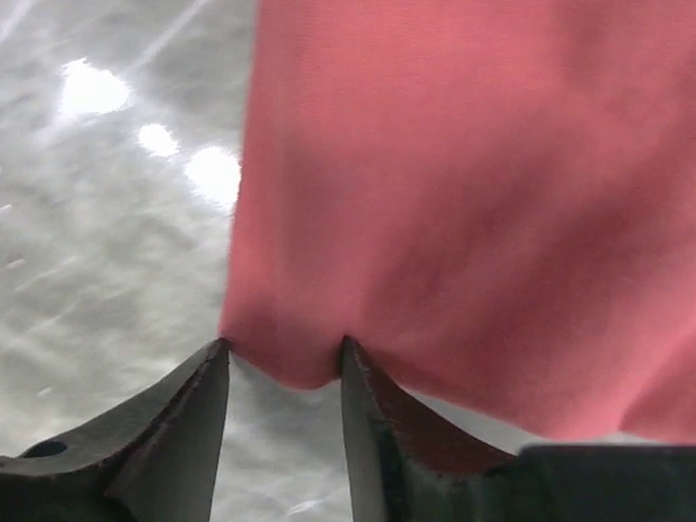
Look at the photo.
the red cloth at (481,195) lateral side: Right
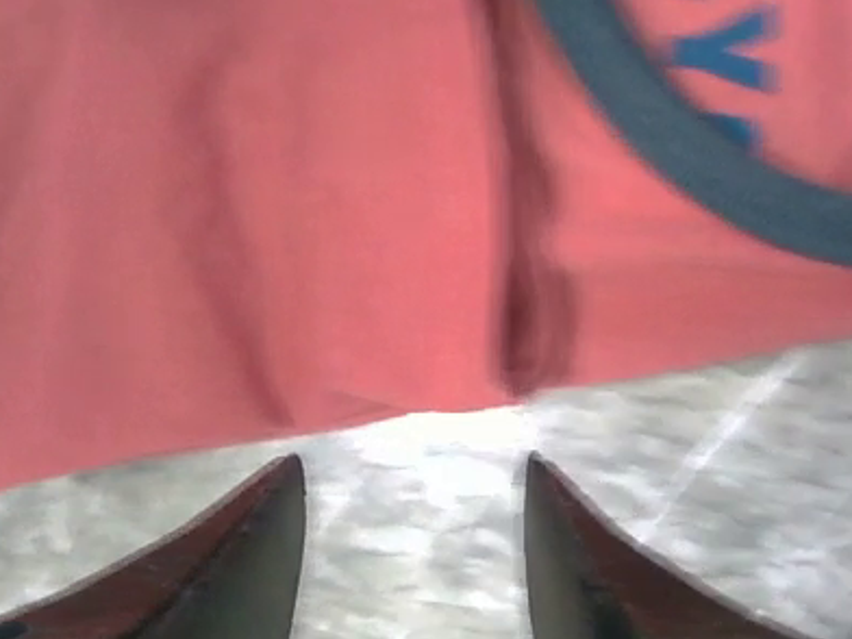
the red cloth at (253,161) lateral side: Left
